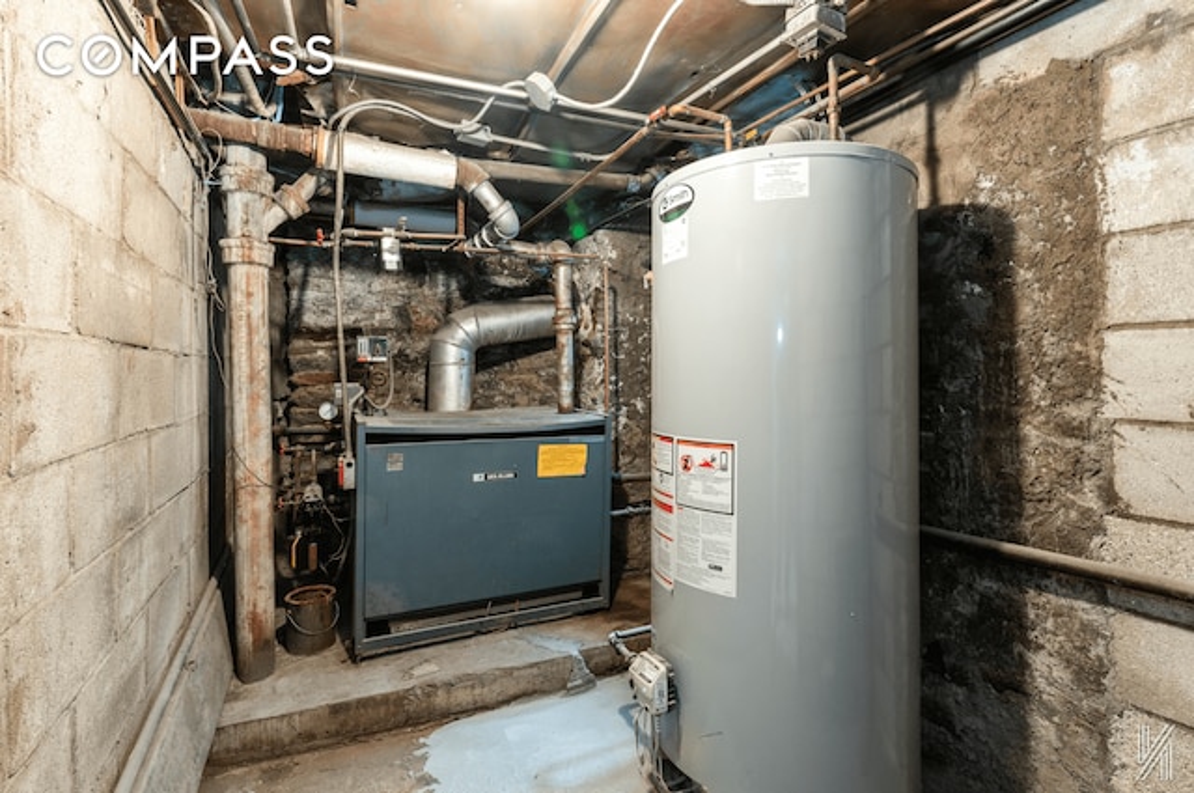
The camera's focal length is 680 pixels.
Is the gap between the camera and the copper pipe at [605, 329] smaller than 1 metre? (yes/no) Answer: no
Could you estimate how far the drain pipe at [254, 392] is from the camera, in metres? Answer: 1.926 metres
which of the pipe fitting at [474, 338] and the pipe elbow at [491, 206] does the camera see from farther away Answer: the pipe fitting
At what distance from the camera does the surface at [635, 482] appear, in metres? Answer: 2.872 metres
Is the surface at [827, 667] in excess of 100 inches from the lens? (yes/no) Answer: no
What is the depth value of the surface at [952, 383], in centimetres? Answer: 152.8 centimetres
